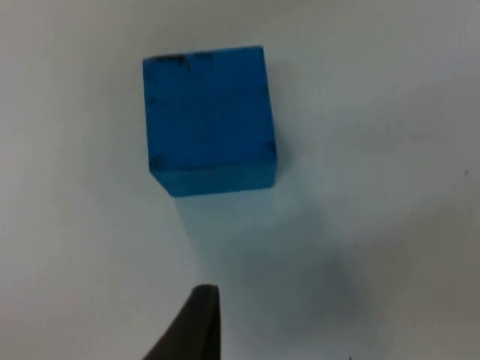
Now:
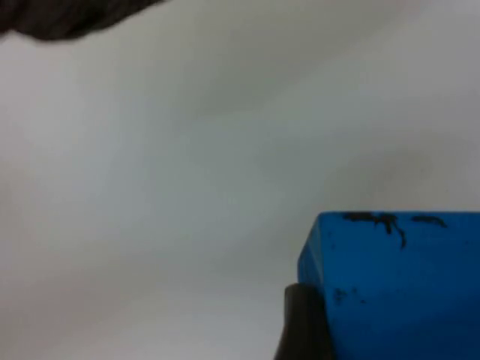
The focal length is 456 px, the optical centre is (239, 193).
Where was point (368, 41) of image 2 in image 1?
out of view
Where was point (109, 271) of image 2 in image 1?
out of view
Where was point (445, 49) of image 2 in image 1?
out of view
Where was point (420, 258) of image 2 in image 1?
moved
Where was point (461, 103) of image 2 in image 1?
out of view
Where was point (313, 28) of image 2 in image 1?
out of view
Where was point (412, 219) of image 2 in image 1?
on the gripper
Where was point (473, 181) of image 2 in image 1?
out of view
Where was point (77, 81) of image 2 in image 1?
out of view
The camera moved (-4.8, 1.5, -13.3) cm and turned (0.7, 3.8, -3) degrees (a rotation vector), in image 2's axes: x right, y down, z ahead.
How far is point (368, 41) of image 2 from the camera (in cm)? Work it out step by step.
Same point in image 1: out of view, so can't triangulate
Depth ≈ 37.8 cm
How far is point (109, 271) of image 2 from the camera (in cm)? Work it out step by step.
Same point in image 1: out of view, so can't triangulate
Depth ≈ 33.0 cm
